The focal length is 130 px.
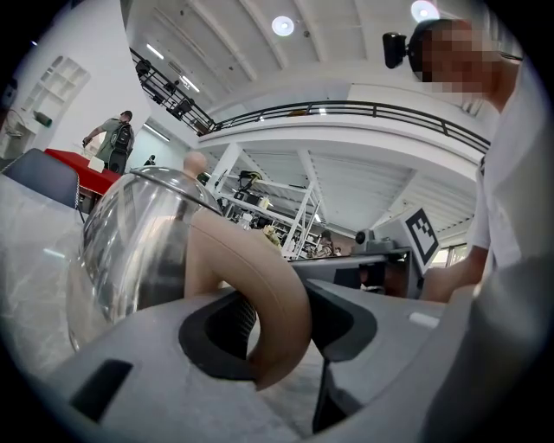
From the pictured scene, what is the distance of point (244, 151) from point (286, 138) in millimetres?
1766

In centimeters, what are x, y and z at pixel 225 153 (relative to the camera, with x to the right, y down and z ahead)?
(-114.9, -144.6, 258.6)

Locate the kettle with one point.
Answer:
(139,242)

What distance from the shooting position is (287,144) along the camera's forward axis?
2137 millimetres

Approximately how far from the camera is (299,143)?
1974mm

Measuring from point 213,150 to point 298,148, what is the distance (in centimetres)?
275.3

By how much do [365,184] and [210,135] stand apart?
4.293 metres

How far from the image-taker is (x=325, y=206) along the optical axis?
186.53 inches

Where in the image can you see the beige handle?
[259,294]

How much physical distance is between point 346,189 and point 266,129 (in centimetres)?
234.7

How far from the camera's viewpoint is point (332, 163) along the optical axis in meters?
2.388

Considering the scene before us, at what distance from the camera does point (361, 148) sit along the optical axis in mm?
1486

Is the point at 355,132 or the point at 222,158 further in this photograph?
the point at 222,158

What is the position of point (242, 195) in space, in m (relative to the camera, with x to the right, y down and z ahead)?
(-0.633, -0.421, 2.302)

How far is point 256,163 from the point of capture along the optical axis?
390.7cm

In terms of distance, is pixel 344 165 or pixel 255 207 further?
pixel 344 165

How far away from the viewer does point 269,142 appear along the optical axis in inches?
88.15

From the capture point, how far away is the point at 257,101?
4.255 metres

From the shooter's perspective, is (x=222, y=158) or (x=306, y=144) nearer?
(x=306, y=144)
